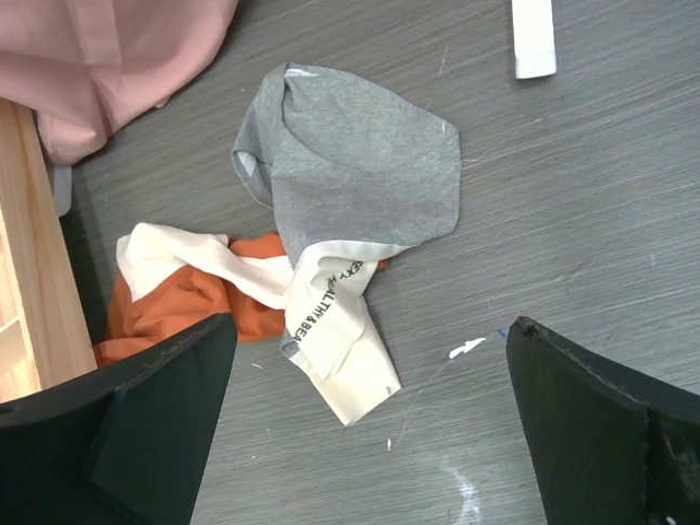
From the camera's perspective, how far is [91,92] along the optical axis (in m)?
0.45

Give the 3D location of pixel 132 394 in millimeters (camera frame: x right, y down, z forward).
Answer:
(-41, 25, 92)

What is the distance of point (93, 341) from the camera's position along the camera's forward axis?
1.450ft

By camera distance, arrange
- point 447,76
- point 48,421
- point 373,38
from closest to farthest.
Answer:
point 48,421, point 447,76, point 373,38

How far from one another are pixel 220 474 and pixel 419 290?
0.21m

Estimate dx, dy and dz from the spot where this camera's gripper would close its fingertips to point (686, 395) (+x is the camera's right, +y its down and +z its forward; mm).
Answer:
(54, 4, -70)

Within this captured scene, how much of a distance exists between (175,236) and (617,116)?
361mm

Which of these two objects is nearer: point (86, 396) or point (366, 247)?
point (86, 396)

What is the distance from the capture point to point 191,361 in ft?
0.39

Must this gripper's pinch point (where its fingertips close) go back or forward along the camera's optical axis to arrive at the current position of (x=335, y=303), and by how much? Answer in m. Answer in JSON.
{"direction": "forward", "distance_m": 0.167}

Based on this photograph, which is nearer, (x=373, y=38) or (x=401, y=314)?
(x=401, y=314)

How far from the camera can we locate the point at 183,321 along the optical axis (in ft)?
1.23

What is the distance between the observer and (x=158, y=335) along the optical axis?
387 millimetres

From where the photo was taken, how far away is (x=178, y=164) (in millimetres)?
454

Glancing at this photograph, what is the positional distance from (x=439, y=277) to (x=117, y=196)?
1.057 feet

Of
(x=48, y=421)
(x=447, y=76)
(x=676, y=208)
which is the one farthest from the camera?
(x=447, y=76)

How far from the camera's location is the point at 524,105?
36.0 centimetres

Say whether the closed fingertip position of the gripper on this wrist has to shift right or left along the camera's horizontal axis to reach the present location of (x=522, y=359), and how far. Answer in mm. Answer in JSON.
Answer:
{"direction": "right", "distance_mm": 44}

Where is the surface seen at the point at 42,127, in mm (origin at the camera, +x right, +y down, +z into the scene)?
(-286, -126, 454)

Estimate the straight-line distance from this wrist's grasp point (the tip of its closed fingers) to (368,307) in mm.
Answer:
218

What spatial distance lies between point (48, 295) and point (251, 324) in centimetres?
16.4

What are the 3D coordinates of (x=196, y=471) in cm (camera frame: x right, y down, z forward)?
(-3.9, 5.4, 12.2)

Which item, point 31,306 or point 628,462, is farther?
point 31,306

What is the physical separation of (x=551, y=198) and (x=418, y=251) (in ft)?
0.35

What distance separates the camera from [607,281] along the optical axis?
0.32 metres

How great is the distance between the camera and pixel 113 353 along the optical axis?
1.313 ft

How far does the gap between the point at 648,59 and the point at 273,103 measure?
30.0cm
